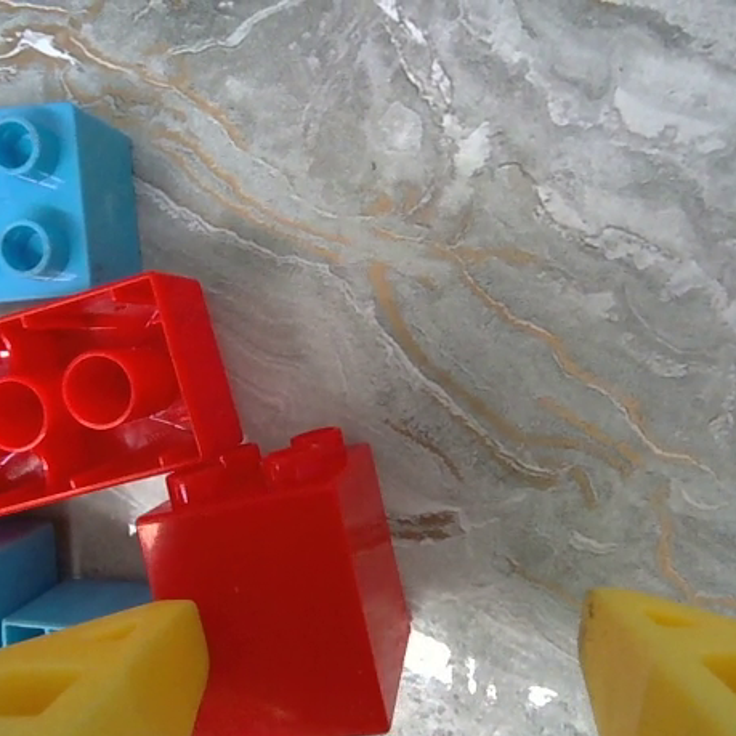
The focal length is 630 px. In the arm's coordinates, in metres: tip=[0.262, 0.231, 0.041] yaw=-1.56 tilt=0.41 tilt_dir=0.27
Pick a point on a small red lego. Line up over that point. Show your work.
Small red lego: at (276, 597)
Where the gripper would land: (389, 620)
Error right in the image ≈ -0.016 m
Error up in the image ≈ 0.005 m
Image right, in the arm's axes = (cos(yaw), sin(yaw)) = (cos(-1.56), sin(-1.56)) = (0.011, -1.000)
Image up, in the arm's axes = (-sin(yaw), cos(yaw)) = (1.000, 0.011)
Move = error right · image right + error up · image up = -0.016 · (0.011, -1.000) + 0.005 · (1.000, 0.011) = (0.005, 0.016) m
New position = tip + move = (0.262, 0.231) + (0.005, 0.016) = (0.267, 0.247) m
Length of the move = √(0.005² + 0.016²) = 0.017 m
Lined up before the move (within 0.02 m)? 0.017 < 0.02, so yes
